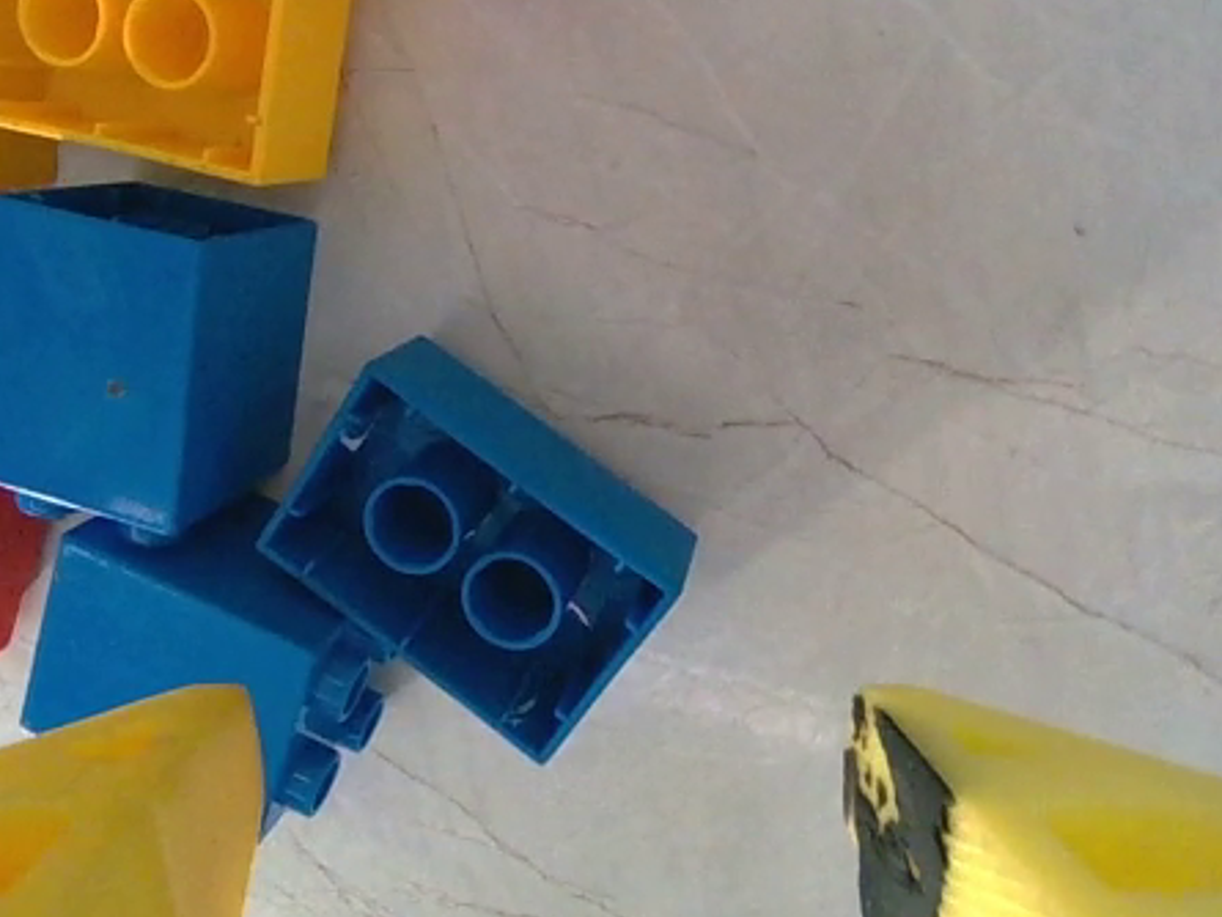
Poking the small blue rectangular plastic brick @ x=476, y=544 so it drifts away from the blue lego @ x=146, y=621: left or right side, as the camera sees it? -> left
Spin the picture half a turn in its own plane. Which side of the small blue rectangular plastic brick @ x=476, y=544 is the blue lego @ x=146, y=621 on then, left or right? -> right
